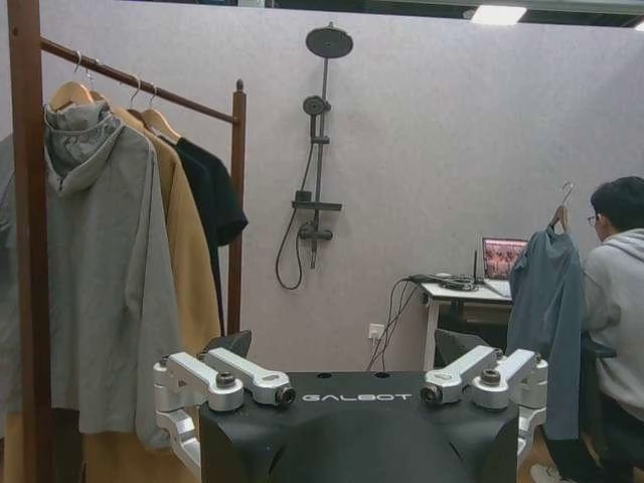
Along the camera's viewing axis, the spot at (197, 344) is 0.89 meters out.
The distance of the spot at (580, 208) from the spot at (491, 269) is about 0.72 meters.
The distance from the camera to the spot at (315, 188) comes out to 2.33 meters.
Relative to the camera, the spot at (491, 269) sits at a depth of 2.14 meters.
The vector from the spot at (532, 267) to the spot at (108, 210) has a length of 1.48 meters.
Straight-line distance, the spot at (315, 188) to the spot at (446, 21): 1.16 meters.
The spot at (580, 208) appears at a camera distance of 2.33 meters.
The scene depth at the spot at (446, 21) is 2.15 meters.
